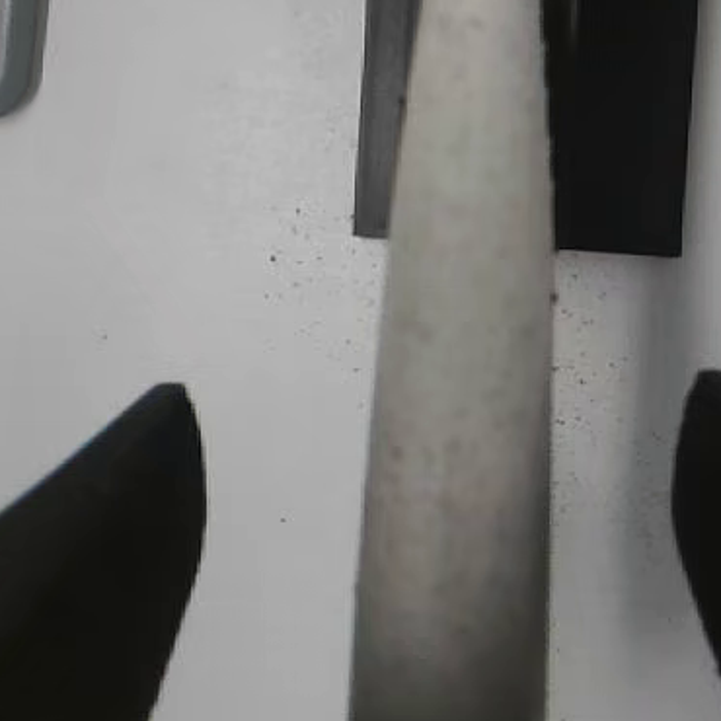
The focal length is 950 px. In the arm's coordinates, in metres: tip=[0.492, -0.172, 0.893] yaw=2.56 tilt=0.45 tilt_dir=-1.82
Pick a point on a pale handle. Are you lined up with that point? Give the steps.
Pale handle: at (460, 330)
Spot straight below the gripper: (444, 454)
Offset right in the picture ≈ 0.007 m
Offset up in the picture ≈ 0.019 m
Picture right, in the arm's axes = (cos(yaw), sin(yaw)) = (cos(2.56), sin(2.56)) = (-0.836, 0.549)
Picture up, in the arm's axes = (-sin(yaw), cos(yaw)) = (-0.549, -0.836)
Move = offset right · picture right + offset up · picture up = 0.007 · (-0.836, 0.549) + 0.019 · (-0.549, -0.836) = (-0.016, -0.012) m
Target = tip + move = (0.492, -0.172) + (-0.016, -0.012) = (0.476, -0.184) m
Distance to move = √((-0.016)² + (-0.012)²) = 0.02000 m
Lined up (within 0.02 m)? 0.02000 ≥ 0.02, so no
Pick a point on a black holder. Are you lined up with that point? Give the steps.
Black holder: at (616, 39)
Spot straight below the gripper: (444, 454)
Offset right in the picture ≈ 0.026 m
Offset up in the picture ≈ 0.075 m
Picture right, in the arm's axes = (cos(yaw), sin(yaw)) = (cos(2.56), sin(2.56)) = (-0.836, 0.549)
Picture up, in the arm's axes = (-sin(yaw), cos(yaw)) = (-0.549, -0.836)
Move = offset right · picture right + offset up · picture up = 0.026 · (-0.836, 0.549) + 0.075 · (-0.549, -0.836) = (-0.063, -0.048) m
Target = tip + move = (0.492, -0.172) + (-0.063, -0.048) = (0.429, -0.220) m
Distance to move = √((-0.063)² + (-0.048)²) = 0.079 m
Lined up (within 0.02 m)? 0.079 ≥ 0.02, so no
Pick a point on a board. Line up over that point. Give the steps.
Board: at (4, 65)
Spot straight below the gripper: (444, 454)
Offset right in the picture ≈ -0.123 m
Offset up in the picture ≈ 0.072 m
Picture right, in the arm's axes = (cos(yaw), sin(yaw)) = (cos(2.56), sin(2.56)) = (-0.836, 0.549)
Picture up, in the arm's axes = (-sin(yaw), cos(yaw)) = (-0.549, -0.836)
Move = offset right · picture right + offset up · picture up = -0.123 · (-0.836, 0.549) + 0.072 · (-0.549, -0.836) = (0.063, -0.128) m
Target = tip + move = (0.492, -0.172) + (0.063, -0.128) = (0.555, -0.300) m
Distance to move = √(0.063² + (-0.128)²) = 0.143 m
Lined up before moving (within 0.02 m)? 0.143 ≥ 0.02, so no
